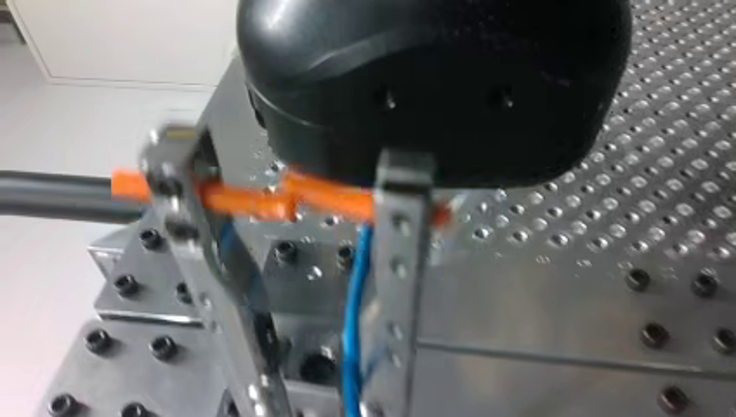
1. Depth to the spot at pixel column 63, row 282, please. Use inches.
~46.6in
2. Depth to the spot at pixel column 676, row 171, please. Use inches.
~12.3in
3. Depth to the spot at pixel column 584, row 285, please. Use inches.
~10.0in
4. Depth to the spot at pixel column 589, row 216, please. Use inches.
~11.4in
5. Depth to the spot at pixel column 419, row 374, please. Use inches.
~8.9in
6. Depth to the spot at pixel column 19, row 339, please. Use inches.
~42.7in
